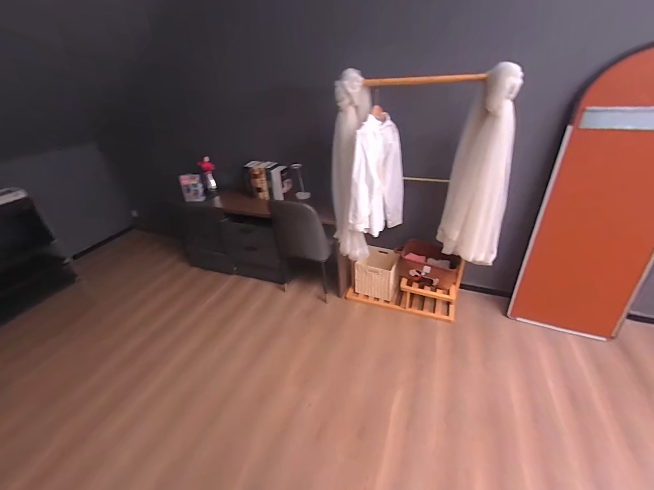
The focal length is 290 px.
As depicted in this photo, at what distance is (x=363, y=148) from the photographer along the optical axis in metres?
1.66

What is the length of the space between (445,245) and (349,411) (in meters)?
1.11

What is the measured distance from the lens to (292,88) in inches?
85.90

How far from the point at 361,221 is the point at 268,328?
1.02 metres

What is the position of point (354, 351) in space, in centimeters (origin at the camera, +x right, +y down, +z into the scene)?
(17.6, 67.6, 182.2)

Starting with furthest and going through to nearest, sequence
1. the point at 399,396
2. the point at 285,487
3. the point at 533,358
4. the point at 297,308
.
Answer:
the point at 297,308 > the point at 533,358 > the point at 399,396 > the point at 285,487

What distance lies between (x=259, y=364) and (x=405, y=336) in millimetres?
958

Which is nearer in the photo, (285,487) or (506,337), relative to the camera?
(285,487)

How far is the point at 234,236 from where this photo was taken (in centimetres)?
237.8

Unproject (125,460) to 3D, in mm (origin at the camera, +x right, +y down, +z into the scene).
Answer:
(-1023, 1096, 1466)

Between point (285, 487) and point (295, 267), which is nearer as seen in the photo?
point (285, 487)

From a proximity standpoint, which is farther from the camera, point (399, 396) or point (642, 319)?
point (642, 319)

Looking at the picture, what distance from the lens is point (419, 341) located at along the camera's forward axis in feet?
5.89

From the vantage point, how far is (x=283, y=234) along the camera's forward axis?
7.153 ft

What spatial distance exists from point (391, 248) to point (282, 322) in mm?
1005

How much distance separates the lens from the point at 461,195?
1.65 m

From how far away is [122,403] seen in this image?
1712mm

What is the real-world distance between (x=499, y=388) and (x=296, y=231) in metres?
1.53

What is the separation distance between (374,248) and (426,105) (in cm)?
108.8

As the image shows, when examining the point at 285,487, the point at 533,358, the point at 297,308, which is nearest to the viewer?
the point at 285,487

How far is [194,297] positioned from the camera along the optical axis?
8.119ft

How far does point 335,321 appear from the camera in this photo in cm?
206.0

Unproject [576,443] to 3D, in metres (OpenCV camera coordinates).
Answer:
(1.167, 0.932, 1.350)
